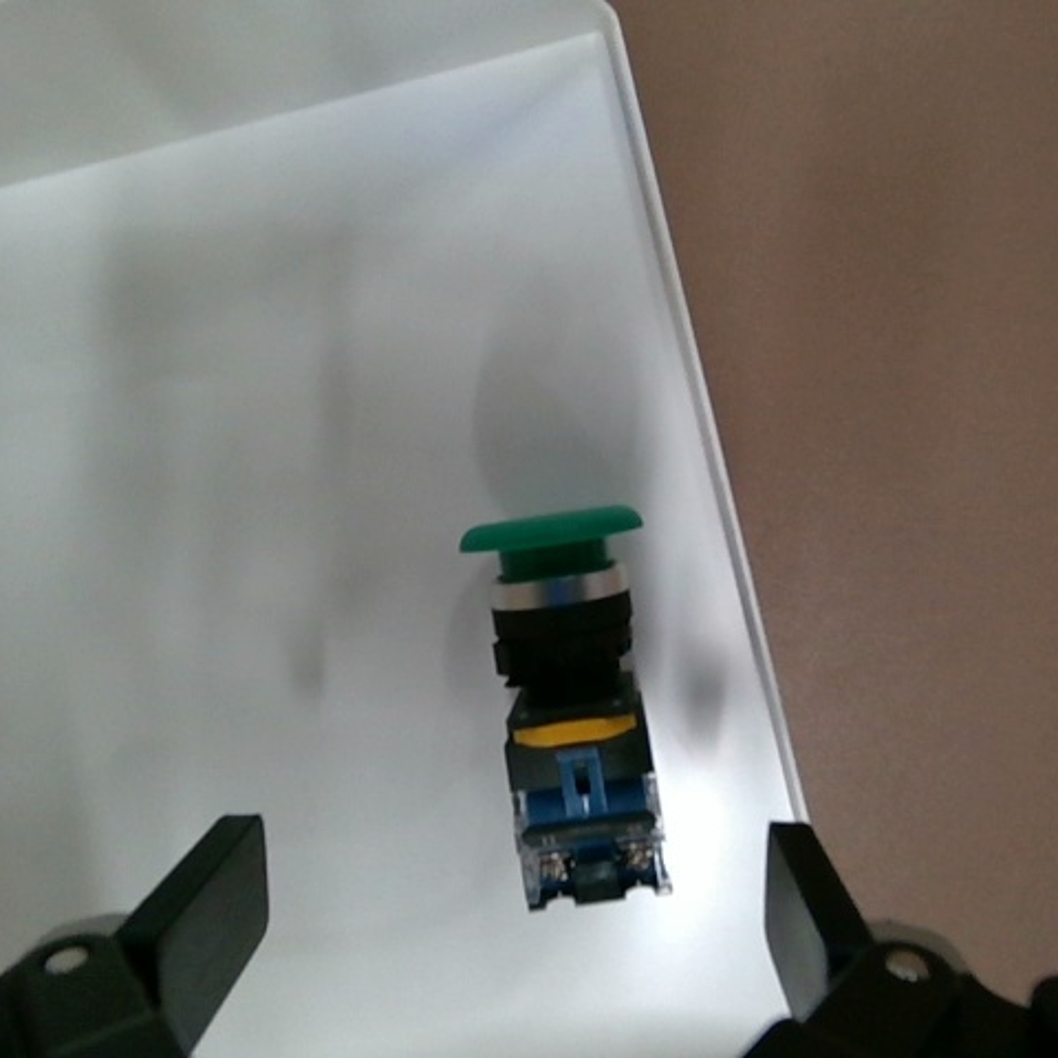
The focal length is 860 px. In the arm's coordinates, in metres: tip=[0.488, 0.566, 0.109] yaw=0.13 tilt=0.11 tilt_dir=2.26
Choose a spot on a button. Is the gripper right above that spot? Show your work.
Button: at (565, 706)
Going straight down, the gripper lands at: (525, 838)
Gap right in the image ≈ 0.007 m
Gap up in the image ≈ 0.025 m
Image right, in the arm's axes = (cos(yaw), sin(yaw)) = (cos(0.13), sin(0.13)) = (0.992, 0.130)
Image up, in the arm's axes = (-sin(yaw), cos(yaw)) = (-0.130, 0.992)
Move = gap right × image right + gap up × image up = 0.007 × (0.992, 0.130) + 0.025 × (-0.130, 0.992) = (0.004, 0.026) m
Target = tip + move = (0.488, 0.566) + (0.004, 0.026) = (0.492, 0.592) m
Distance to move = √(0.004² + 0.026²) = 0.026 m
Lined up (within 0.02 m)? 0.026 ≥ 0.02, so no
